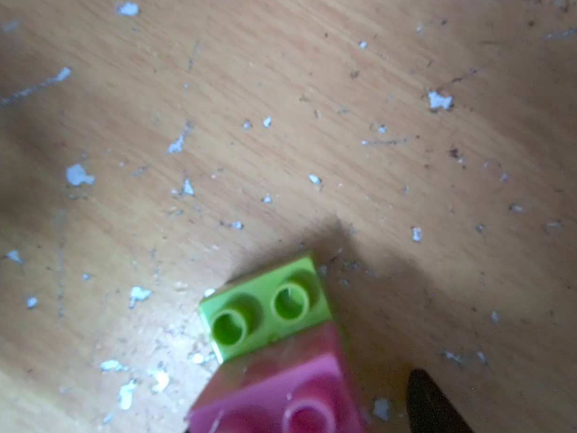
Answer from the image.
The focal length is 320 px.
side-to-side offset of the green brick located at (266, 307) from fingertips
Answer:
0.014 m left.
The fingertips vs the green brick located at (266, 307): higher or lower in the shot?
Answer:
Lower.
